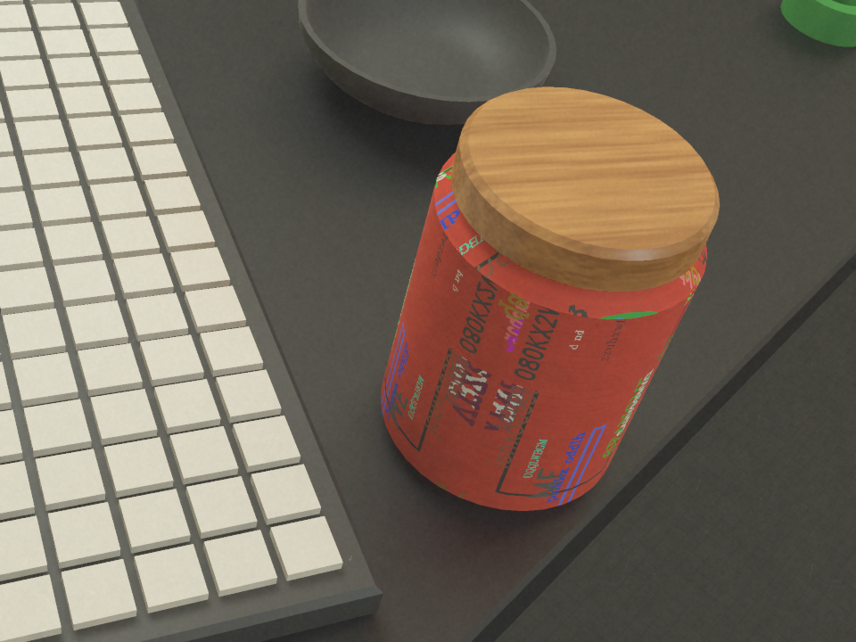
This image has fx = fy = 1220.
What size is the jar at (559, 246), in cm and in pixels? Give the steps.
Actual span ≈ 12.8 cm
Opposite edges: (441, 487), (630, 105)
Apparent span = √((630 − 441)² + (487 − 105)²) = 426 px
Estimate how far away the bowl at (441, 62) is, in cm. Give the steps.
Actual span ≈ 10.1 cm
Opposite edges: (316, 62), (554, 62)
Apparent span = 554 − 316 = 238 px
Depth = focal length × actual span / apparent span = 1220 × 10.1 / 238 = 51.8 cm
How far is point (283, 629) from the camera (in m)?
0.333
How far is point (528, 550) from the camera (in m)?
0.375
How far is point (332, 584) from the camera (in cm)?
33.6
